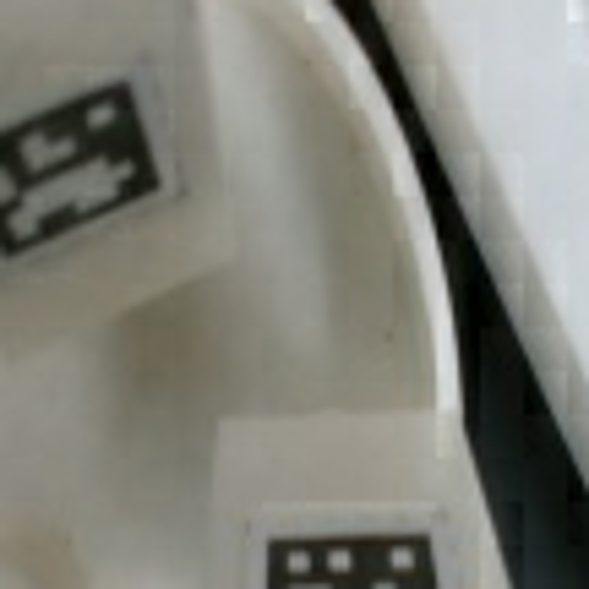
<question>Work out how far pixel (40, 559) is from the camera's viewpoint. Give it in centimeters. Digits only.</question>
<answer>15.3</answer>
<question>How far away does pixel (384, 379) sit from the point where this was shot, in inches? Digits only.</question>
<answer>6.2</answer>
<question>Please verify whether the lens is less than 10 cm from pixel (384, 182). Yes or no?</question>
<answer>No</answer>
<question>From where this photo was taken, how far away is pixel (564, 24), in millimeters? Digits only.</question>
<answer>132</answer>
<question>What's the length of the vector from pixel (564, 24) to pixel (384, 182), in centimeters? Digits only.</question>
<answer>3.5</answer>
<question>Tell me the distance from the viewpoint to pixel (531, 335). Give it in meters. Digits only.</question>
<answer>0.150</answer>
